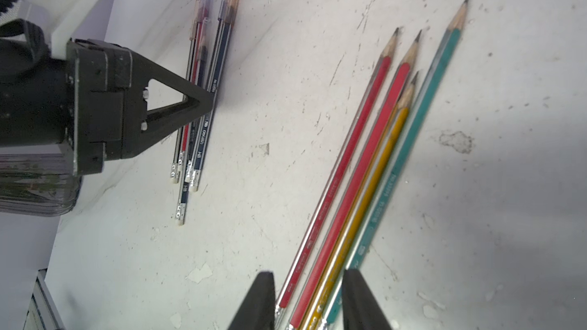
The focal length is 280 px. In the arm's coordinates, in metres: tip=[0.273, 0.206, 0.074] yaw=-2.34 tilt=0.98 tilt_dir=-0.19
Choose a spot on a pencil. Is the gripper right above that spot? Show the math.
Pencil: pixel (384, 61)
Going straight down, the gripper lands at: (382, 266)
Gap right in the image ≈ 0.014 m
Gap up in the image ≈ 0.101 m
Image right, in the arm's axes = (cos(yaw), sin(yaw)) = (cos(-2.34), sin(-2.34)) = (-0.696, -0.718)
Image up, in the arm's axes = (-sin(yaw), cos(yaw)) = (0.718, -0.696)
Move = gap right × image right + gap up × image up = 0.014 × (-0.696, -0.718) + 0.101 × (0.718, -0.696) = (0.063, -0.080) m
Target = tip + move = (0.273, 0.206) + (0.063, -0.080) = (0.336, 0.126) m
Distance to move = √(0.063² + (-0.080)²) = 0.102 m
Lined up (within 0.02 m)? 0.102 ≥ 0.02, so no
